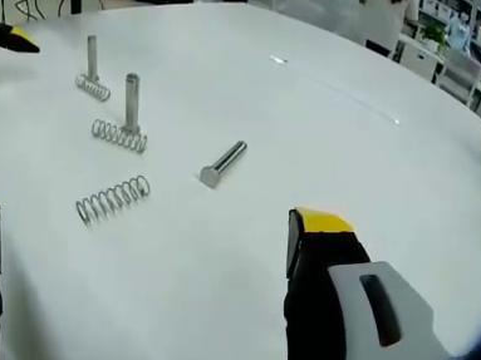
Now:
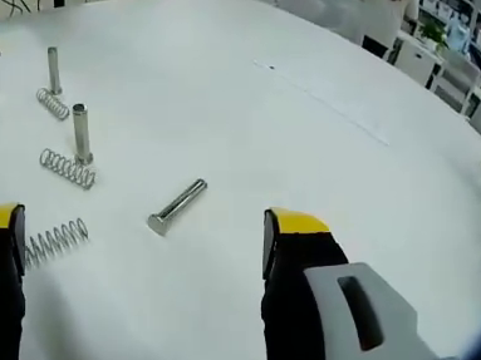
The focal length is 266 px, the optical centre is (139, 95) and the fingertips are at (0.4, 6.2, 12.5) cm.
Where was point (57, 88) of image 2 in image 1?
[94, 76]
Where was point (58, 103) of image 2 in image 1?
[99, 86]
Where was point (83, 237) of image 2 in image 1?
[143, 192]
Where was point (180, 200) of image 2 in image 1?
[228, 155]
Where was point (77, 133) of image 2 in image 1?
[127, 104]
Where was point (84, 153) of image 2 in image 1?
[133, 125]
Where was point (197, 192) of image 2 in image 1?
[240, 150]
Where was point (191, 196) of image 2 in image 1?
[237, 152]
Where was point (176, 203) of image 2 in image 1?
[225, 158]
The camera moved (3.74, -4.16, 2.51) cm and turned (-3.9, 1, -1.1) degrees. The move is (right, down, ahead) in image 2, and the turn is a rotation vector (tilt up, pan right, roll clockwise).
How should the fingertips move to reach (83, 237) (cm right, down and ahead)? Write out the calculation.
In image 1: (143, 192)
Lens distortion: too large to triangulate
Estimated depth: about 16.8 cm
Right of the camera: about -4.0 cm
Down from the camera: about 10.2 cm
Offset = (right, down, depth) - fingertips = (-4.0, 10.2, 16.8) - (0.4, 6.2, 12.5) = (-4.4, 4.0, 4.3) cm
Between the fingers? no
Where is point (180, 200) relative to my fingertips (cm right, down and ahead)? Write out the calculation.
In image 1: (228, 155)
Lens distortion: small
Corrected for the turn = (228, 155) rotated by (3.9, -1, 1.1) degrees = (221, 138)
Parallax in y = 138 - 200 = -62 px
Pixels from centre = 138 - 95 = 43 px
Depth = (focal length * move down - pixels from centre * move ahead) / parallax = (266 * (-4.16) - 43 * 2.51) / (-62) = (-1106.56 - 107.93) / (-62) = -1214.49 / (-62) = 19.6 cm
Right of the camera: about 3.2 cm
Down from the camera: about 8.3 cm
Offset = (right, down, depth) - fingertips = (3.2, 8.3, 19.6) - (0.4, 6.2, 12.5) = (2.8, 2.1, 7.1) cm
Between the fingers? no
